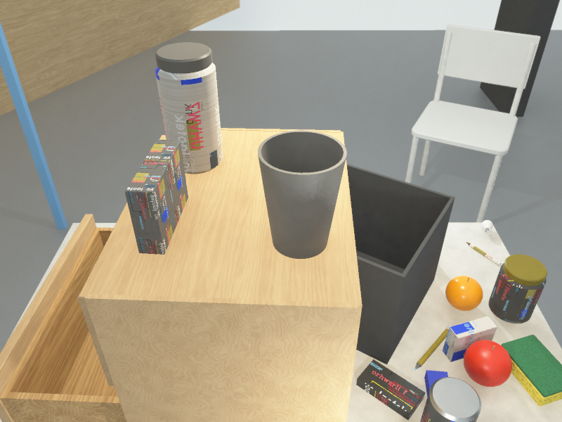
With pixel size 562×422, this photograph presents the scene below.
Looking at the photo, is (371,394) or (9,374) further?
(371,394)

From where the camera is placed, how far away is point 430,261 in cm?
95.4

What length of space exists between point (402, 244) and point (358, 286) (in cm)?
64.8

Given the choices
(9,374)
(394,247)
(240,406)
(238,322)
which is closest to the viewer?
(238,322)

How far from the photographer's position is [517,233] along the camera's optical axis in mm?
2455

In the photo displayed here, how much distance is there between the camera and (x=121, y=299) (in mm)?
436

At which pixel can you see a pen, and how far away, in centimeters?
(432, 348), 91.9 centimeters

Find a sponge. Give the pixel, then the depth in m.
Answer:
[535, 369], 0.854 m

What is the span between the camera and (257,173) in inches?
23.76

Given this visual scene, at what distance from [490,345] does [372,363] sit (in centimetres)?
20.4

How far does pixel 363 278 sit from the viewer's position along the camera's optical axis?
82.3cm

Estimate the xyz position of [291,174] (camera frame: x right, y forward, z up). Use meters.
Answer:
(0.008, 0.409, 0.030)

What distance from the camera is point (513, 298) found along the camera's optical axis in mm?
938

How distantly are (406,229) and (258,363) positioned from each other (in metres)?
0.640

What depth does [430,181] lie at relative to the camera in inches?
111.46

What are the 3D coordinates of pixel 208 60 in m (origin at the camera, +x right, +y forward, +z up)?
(-0.078, 0.536, 0.164)

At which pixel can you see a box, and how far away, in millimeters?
(157, 196), 453 millimeters

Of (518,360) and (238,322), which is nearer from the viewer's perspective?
(238,322)

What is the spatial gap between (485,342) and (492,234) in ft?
1.365

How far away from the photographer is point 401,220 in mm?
1037
